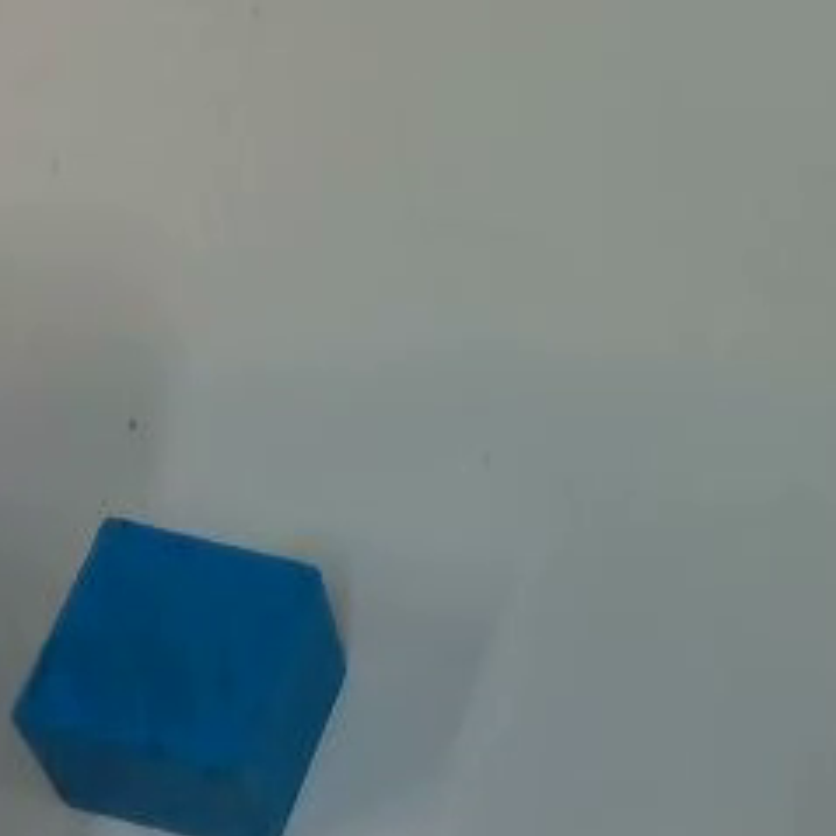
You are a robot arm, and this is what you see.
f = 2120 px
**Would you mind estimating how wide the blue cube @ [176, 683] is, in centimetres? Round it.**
7

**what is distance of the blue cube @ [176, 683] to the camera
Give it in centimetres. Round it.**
44

